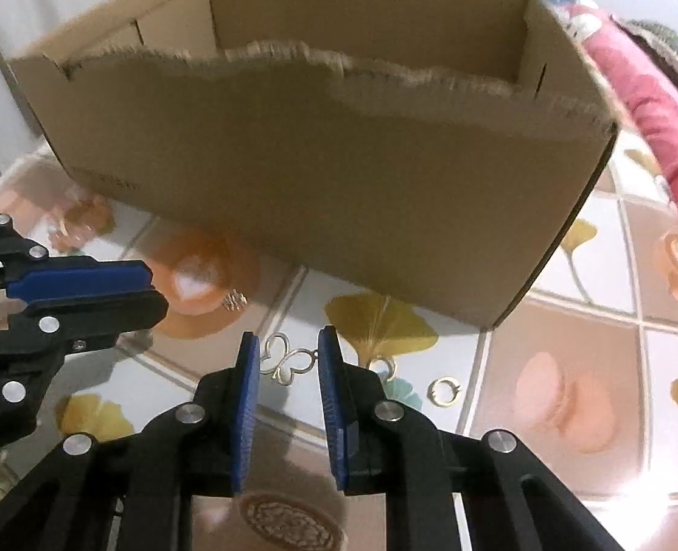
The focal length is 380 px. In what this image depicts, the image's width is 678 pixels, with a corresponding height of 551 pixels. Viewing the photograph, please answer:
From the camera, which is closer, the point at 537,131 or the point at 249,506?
the point at 537,131

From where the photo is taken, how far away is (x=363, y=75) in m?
0.090

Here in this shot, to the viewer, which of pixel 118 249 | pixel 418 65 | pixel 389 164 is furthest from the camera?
pixel 418 65

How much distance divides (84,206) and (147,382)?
0.142 metres

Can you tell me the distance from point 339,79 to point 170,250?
0.139m

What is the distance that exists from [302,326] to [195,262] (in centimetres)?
6.7

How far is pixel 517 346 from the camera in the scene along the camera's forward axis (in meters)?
0.160

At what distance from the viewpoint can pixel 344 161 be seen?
11.8 cm

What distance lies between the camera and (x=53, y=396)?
13.6cm

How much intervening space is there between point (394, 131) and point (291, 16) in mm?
258

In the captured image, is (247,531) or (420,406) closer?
(247,531)

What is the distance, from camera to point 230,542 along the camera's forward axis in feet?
0.372

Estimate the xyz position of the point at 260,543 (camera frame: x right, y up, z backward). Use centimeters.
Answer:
(-2.5, -10.3, -11.4)

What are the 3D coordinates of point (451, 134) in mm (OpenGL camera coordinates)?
(32, 38, -96)

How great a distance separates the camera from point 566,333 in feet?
0.530

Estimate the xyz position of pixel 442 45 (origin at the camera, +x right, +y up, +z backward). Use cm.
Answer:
(9.0, 18.0, -25.3)

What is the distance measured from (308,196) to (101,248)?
0.137 meters

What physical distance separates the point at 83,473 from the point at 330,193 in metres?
0.116

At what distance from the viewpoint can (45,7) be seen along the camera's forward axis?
2.455 ft

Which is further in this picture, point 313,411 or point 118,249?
point 118,249

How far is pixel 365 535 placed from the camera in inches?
4.60

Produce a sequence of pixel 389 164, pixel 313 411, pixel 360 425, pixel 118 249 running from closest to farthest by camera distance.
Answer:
1. pixel 360 425
2. pixel 389 164
3. pixel 313 411
4. pixel 118 249

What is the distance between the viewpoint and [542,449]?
5.15 inches
